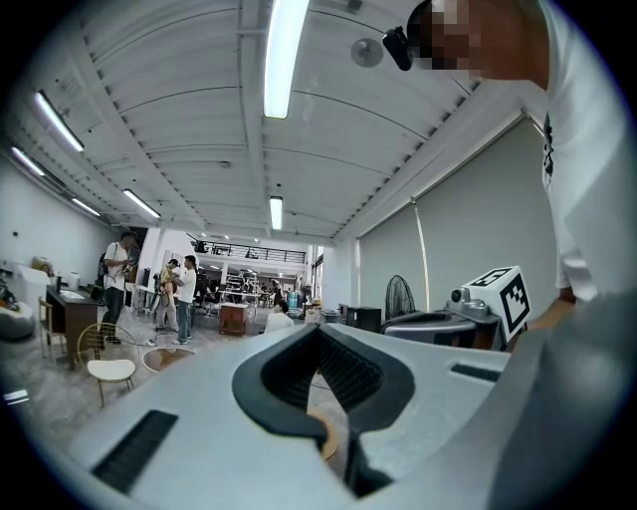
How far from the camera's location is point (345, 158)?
5.699 ft

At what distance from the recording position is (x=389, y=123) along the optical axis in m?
1.171

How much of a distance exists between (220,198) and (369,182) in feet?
9.145

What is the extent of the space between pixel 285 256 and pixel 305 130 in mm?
4515

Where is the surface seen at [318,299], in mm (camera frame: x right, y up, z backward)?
(78, -1761, -5136)

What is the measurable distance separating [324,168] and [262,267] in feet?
14.160

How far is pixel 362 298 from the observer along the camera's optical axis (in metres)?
2.999

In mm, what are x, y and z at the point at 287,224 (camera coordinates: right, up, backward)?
(-735, 649, -3752)

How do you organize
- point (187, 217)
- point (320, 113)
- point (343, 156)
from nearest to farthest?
point (320, 113) < point (343, 156) < point (187, 217)

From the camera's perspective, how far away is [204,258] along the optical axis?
17.417 ft

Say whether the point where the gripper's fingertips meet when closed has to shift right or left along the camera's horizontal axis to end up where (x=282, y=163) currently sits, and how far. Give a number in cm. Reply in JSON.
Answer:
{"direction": "left", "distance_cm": 46.7}

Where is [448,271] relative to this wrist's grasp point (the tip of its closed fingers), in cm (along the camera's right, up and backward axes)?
(145.7, -18.6, -121.0)

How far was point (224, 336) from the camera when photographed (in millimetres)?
2970

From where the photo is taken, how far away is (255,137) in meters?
1.302

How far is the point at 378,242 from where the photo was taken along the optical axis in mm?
2717

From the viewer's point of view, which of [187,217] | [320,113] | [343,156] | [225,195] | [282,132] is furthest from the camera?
[187,217]

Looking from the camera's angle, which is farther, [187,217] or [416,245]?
[187,217]

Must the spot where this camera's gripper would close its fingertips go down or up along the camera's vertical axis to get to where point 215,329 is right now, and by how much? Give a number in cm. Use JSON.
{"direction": "down", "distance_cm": 208.7}

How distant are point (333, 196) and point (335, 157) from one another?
0.857 m

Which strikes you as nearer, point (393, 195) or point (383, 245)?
point (393, 195)

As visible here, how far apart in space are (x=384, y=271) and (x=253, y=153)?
2.623m

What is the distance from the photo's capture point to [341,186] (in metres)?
2.281

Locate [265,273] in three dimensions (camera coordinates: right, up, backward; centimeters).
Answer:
(-191.9, -89.7, -545.9)

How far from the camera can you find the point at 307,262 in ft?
18.066

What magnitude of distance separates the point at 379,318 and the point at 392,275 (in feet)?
2.354

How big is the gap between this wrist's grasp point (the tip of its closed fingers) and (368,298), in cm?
304.1

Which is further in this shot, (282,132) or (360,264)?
(360,264)
